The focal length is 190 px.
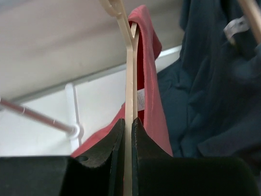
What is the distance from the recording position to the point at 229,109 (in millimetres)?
342

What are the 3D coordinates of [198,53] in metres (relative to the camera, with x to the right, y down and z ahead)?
(0.177, -0.116, 0.486)

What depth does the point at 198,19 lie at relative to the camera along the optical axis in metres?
0.423

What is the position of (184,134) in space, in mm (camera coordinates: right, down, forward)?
(160, 107, 561)

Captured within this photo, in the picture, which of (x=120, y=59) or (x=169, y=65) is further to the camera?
(x=120, y=59)

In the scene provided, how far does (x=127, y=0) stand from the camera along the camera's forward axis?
0.513 metres

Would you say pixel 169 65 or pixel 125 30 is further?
pixel 169 65

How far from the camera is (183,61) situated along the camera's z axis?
0.572 metres

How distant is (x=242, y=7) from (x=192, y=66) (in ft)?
1.016

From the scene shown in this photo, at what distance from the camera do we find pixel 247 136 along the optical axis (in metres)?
0.247

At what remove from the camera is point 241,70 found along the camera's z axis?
0.907 feet

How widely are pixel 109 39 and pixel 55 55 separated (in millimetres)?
190

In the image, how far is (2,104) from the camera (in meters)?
0.387

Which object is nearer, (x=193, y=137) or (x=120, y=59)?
(x=193, y=137)

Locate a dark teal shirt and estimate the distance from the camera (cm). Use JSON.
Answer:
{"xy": [222, 90], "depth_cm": 37.1}

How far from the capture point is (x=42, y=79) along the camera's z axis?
0.744 meters

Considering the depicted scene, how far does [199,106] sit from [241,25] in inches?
12.04

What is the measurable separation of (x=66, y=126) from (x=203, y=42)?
462mm
